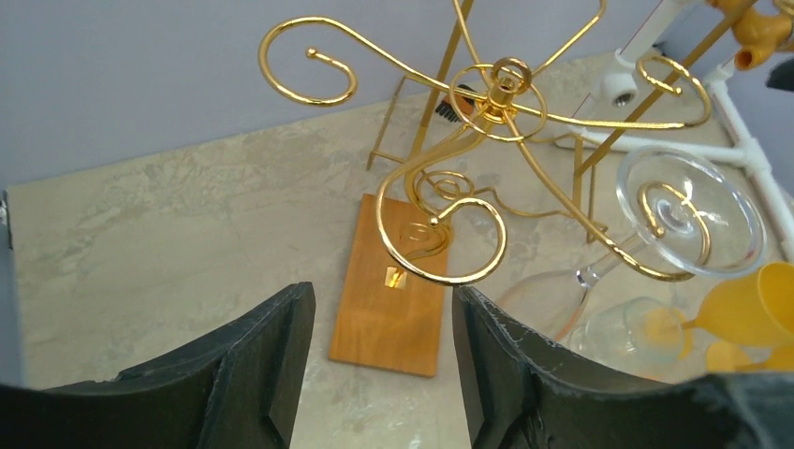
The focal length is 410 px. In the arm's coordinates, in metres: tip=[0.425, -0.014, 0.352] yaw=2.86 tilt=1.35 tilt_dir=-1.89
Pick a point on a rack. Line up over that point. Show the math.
Rack: at (488, 104)
Going straight down, the gripper lands at: (352, 396)
Offset right in the image: about 0.058 m
Offset up in the image: about 0.118 m
Image right, in the arm's axes = (cos(yaw), sin(yaw)) = (cos(2.86), sin(2.86)) = (-0.961, 0.278)
Image up, in the arm's axes = (-sin(yaw), cos(yaw)) = (-0.278, -0.961)
Move = offset right * image right + offset up * image up = 0.058 * (-0.961, 0.278) + 0.118 * (-0.278, -0.961) = (-0.089, -0.097) m
Target = tip + move = (0.425, -0.014) + (-0.089, -0.097) = (0.336, -0.111) m
Distance to move = sqrt((-0.089)^2 + (-0.097)^2) = 0.132 m
Lined up already (within 0.02 m)? 0.132 >= 0.02, so no
